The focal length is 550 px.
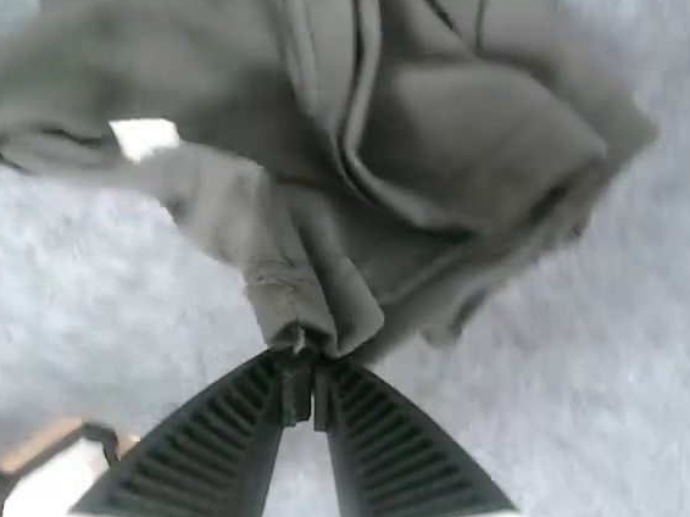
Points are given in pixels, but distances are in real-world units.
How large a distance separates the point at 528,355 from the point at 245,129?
15.2 cm

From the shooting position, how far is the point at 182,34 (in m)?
0.151

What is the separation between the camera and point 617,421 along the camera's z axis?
24.5 centimetres

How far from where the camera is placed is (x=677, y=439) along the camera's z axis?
24.9 centimetres

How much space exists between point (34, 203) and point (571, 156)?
189mm

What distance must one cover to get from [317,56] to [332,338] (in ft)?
0.239

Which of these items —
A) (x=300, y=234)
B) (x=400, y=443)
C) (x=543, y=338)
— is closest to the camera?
(x=400, y=443)

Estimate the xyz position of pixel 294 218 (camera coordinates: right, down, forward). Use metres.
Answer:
(-0.013, -0.010, 0.142)

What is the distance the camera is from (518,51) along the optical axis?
157mm

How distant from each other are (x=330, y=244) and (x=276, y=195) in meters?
0.019

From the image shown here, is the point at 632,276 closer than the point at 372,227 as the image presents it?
No

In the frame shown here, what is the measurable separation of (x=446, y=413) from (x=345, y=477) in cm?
16.0

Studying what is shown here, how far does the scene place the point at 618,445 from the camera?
0.822ft

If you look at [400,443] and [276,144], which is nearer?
[400,443]

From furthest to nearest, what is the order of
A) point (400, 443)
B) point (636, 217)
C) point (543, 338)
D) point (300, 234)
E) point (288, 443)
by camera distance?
point (288, 443) > point (543, 338) > point (636, 217) > point (300, 234) > point (400, 443)

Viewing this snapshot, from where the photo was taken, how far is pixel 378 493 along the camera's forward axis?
0.086 meters

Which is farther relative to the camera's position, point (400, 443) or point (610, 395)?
point (610, 395)

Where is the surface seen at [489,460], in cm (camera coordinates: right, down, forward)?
(6.7, 9.4, 25.6)

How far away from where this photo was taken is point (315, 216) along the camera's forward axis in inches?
5.67

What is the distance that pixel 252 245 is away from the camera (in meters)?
0.134

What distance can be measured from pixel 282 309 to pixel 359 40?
0.073 meters

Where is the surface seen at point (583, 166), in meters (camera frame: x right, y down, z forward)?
(0.068, -0.026, 0.157)

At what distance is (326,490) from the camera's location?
10.44 inches
